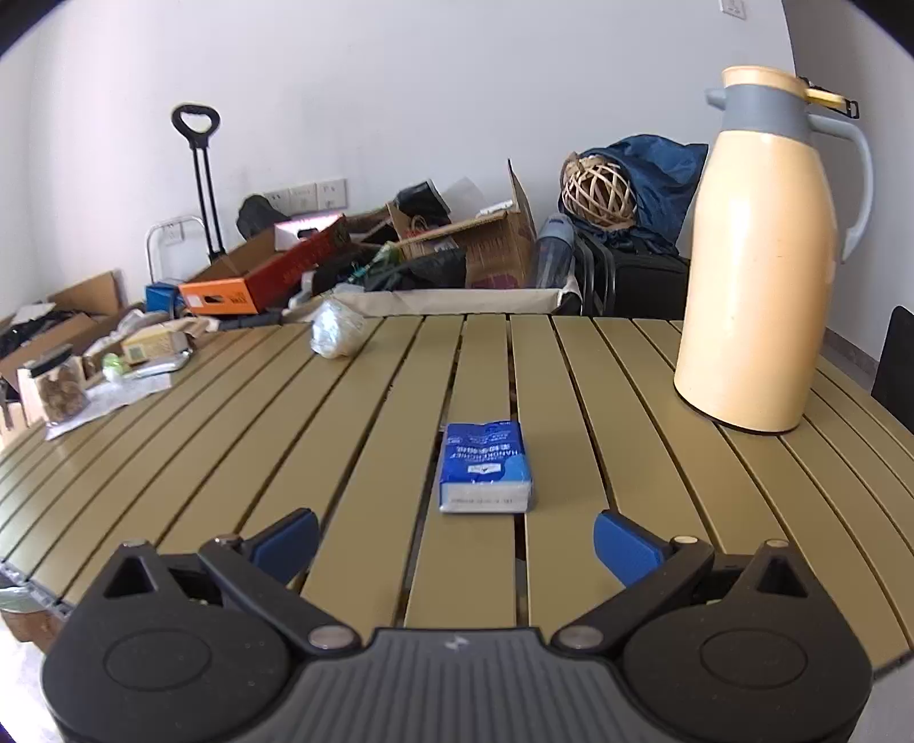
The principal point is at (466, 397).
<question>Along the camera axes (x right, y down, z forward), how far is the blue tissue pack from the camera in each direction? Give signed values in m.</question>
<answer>(0.015, 0.033, 0.258)</answer>
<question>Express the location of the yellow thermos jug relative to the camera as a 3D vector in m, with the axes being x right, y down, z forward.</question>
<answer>(0.232, -0.137, 0.237)</answer>
